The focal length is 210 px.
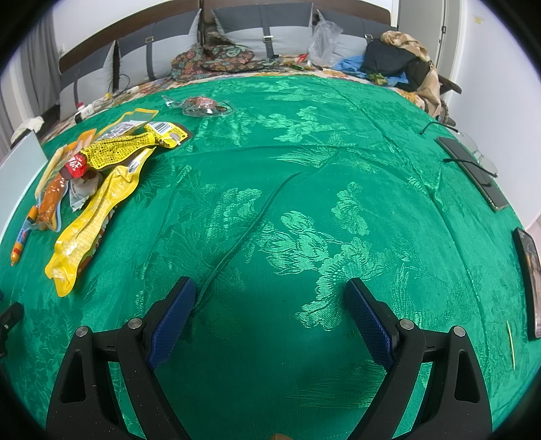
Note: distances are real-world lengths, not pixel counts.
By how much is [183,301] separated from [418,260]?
0.154 metres

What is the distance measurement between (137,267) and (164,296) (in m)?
0.033

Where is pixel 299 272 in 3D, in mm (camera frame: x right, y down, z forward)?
(18, 28, 120)

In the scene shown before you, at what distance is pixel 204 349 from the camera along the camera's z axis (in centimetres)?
9.2

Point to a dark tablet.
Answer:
(531, 281)

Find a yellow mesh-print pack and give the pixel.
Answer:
(128,149)

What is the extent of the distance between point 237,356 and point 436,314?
127 mm

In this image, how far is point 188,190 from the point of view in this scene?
0.163 meters

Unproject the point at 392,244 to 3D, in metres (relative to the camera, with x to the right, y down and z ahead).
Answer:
(0.088, 0.014, 0.130)

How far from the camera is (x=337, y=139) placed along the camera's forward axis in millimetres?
212

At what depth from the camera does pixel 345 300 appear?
0.107 m

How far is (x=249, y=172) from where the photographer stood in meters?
0.175

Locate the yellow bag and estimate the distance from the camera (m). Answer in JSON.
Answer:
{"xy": [91, 217], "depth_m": 0.125}

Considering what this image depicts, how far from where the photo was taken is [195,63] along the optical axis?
0.762m

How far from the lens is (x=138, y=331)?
61mm

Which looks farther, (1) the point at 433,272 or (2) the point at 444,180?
(2) the point at 444,180

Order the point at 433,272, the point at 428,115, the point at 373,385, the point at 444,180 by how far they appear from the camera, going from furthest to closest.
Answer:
the point at 428,115, the point at 444,180, the point at 433,272, the point at 373,385

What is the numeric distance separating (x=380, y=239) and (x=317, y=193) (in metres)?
0.060

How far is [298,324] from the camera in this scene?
0.101 metres

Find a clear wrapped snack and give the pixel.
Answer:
(203,107)

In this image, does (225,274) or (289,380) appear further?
(225,274)
